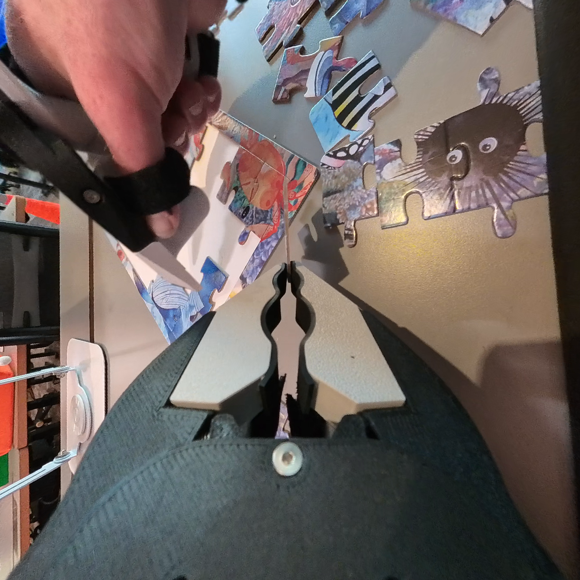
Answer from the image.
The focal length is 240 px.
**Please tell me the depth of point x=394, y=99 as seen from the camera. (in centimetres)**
roughly 13.3 cm

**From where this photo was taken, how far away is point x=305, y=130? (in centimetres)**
roughly 16.5 cm

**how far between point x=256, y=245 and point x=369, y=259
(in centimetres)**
roughly 8.8 cm

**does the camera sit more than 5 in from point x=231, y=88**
yes

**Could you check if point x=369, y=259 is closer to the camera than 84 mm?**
no

